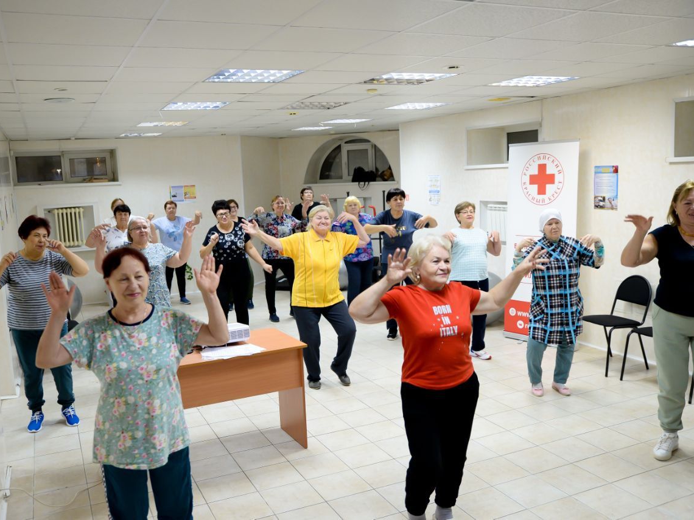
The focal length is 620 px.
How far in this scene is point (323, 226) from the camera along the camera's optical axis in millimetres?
5115

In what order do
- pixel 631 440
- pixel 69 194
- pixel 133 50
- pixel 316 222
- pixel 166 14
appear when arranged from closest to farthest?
pixel 166 14 → pixel 133 50 → pixel 631 440 → pixel 316 222 → pixel 69 194

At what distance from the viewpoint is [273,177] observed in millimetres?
12690

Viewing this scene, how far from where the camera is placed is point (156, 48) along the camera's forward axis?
3.62 meters

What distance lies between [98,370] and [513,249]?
17.6ft

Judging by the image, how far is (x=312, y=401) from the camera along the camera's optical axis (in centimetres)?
530

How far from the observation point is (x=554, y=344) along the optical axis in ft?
16.4

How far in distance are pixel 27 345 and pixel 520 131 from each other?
6.49 m

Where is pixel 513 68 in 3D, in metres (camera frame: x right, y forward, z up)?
(1.32, 4.95, 1.53)

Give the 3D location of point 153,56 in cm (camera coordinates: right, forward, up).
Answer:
(-121, 385, 127)

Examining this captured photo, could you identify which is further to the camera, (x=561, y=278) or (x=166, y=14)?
(x=561, y=278)

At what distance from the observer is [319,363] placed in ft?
20.9

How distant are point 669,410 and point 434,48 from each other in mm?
2771

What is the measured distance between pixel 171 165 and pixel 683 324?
8868mm

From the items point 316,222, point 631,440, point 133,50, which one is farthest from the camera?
point 316,222

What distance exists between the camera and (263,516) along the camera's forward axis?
3478 millimetres

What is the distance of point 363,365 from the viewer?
20.6 ft

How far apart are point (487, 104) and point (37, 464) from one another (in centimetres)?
615

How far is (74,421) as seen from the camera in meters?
4.94

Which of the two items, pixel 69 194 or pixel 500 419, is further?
pixel 69 194

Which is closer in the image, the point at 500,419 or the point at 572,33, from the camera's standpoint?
the point at 572,33

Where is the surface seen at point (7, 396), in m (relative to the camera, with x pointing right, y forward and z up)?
(-3.13, 5.66, -1.26)

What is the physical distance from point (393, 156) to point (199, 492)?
8990mm
